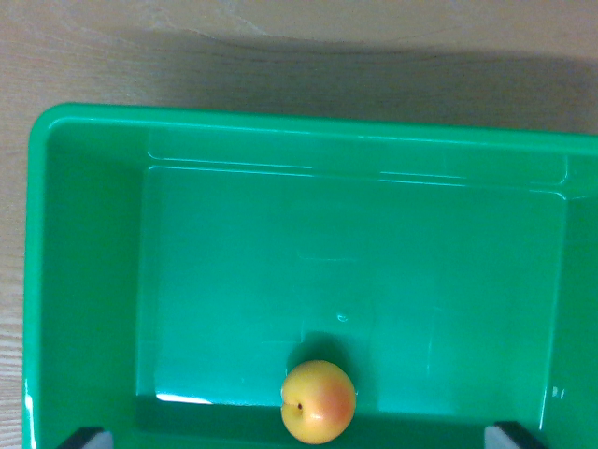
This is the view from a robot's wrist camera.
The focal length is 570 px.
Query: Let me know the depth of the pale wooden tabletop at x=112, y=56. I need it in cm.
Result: About 46.8 centimeters.
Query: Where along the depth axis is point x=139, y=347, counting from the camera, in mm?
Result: About 484 millimeters.
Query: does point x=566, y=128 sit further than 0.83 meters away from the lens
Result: Nope.
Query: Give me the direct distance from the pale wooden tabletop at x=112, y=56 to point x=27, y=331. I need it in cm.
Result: About 23.3 centimeters.
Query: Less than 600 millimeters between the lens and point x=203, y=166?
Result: Yep.
